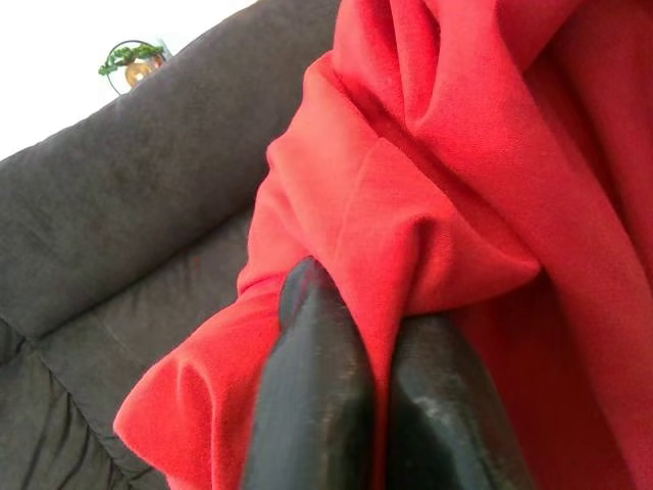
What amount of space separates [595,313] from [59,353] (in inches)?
23.00

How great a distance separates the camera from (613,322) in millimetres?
73

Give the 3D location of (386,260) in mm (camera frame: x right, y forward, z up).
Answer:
(8, 61, -3)

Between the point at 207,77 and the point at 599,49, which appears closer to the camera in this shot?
the point at 599,49

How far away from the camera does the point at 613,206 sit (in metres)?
0.080

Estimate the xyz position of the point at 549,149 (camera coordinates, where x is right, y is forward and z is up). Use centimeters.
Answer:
(3.5, 6.7, 1.5)

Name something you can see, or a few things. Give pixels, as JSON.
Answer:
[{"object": "small plant", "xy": [134, 63]}]

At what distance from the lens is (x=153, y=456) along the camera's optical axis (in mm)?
85

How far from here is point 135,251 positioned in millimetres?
479

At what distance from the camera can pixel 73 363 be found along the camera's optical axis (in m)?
0.504

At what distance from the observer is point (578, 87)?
78 mm

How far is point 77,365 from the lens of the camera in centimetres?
50.4

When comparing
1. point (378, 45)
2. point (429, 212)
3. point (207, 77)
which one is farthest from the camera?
point (207, 77)

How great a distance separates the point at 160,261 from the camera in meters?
0.498

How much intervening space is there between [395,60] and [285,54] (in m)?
0.427

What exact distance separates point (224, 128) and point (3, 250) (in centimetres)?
27.1

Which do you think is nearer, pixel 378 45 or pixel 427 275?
pixel 427 275
